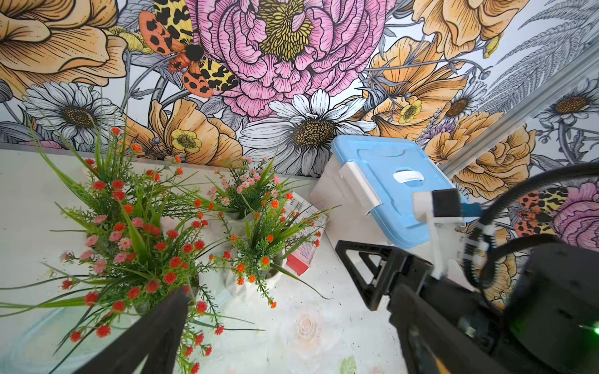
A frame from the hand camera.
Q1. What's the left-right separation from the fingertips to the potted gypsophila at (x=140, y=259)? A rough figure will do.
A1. 148mm to the left

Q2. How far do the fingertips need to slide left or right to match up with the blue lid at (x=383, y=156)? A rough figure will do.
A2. 205mm to the right

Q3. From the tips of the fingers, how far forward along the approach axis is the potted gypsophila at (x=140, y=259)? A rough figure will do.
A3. about 88mm

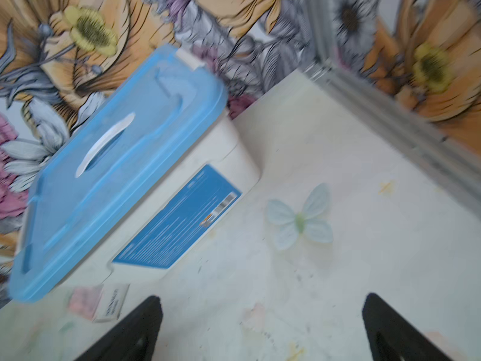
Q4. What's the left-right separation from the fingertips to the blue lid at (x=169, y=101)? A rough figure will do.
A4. 104mm to the left

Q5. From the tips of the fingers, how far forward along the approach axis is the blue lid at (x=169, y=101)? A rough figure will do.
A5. about 181mm

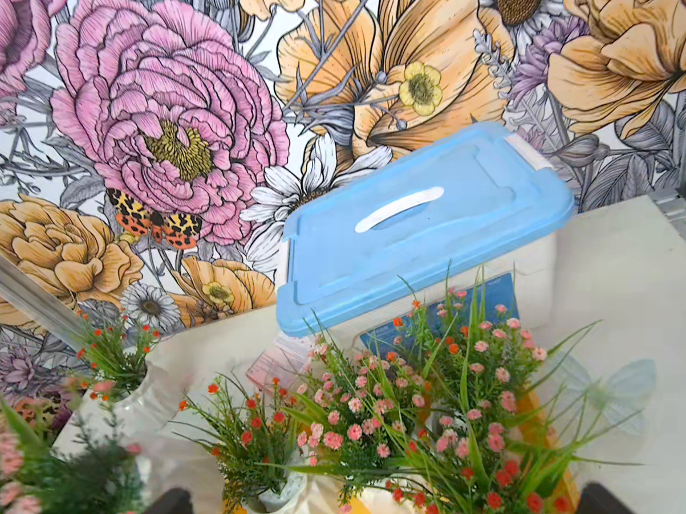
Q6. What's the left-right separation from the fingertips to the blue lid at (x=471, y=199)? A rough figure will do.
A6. 94mm to the right

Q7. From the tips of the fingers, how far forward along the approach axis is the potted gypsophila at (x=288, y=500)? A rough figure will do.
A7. about 207mm

